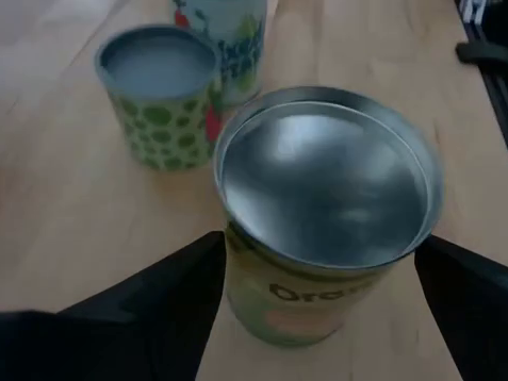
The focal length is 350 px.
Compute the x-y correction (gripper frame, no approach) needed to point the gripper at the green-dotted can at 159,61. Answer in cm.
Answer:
left: 8.7 cm, up: 5.9 cm
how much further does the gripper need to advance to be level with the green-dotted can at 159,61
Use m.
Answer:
approximately 0.106 m
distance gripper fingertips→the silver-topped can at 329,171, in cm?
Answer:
approximately 2.6 cm
